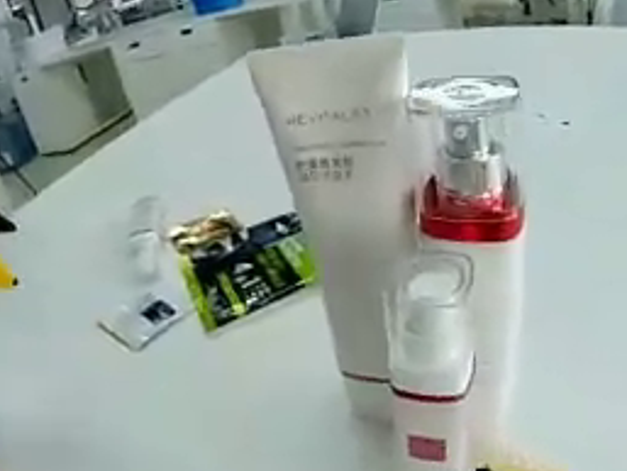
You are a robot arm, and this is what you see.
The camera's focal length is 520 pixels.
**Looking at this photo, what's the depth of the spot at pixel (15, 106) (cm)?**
About 339.3 cm from the camera.

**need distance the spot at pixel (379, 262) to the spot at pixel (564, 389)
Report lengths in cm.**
Straight line: 13.5 cm.

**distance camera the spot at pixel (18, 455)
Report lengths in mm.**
268 mm from the camera.

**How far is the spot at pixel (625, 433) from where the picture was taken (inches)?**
Around 8.2 in.

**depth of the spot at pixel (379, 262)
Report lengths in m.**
Roughly 0.203 m from the viewpoint.

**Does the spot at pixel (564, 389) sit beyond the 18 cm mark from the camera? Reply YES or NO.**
YES

